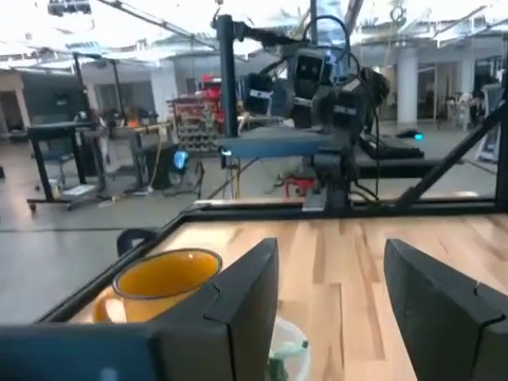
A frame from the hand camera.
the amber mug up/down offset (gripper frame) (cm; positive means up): -14.3
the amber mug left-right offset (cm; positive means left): 14.8
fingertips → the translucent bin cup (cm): 15.5
